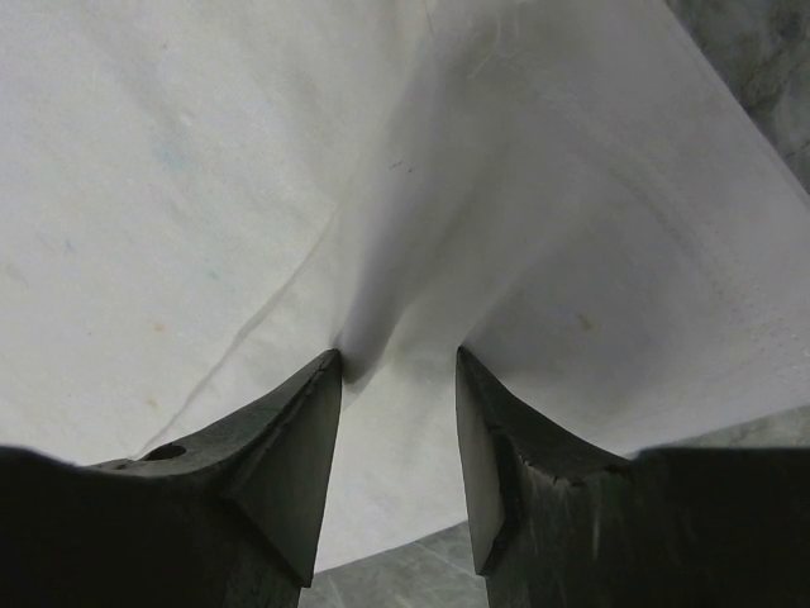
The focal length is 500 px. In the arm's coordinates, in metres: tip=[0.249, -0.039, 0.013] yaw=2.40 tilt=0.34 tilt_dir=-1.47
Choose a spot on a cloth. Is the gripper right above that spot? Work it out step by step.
Cloth: at (248, 186)
Spot straight below the gripper: (401, 353)
Gap right in the image ≈ -0.040 m
Gap up in the image ≈ 0.051 m
Image right, in the arm's axes = (cos(yaw), sin(yaw)) = (cos(2.40), sin(2.40)) = (-0.737, 0.675)
Image up, in the arm's axes = (-sin(yaw), cos(yaw)) = (-0.675, -0.737)
Move = gap right × image right + gap up × image up = -0.040 × (-0.737, 0.675) + 0.051 × (-0.675, -0.737) = (-0.005, -0.065) m
Goal = tip + move = (0.249, -0.039) + (-0.005, -0.065) = (0.244, -0.104) m
Distance to move = √((-0.005)² + (-0.065)²) = 0.065 m
Lined up (within 0.02 m)? 0.065 ≥ 0.02, so no
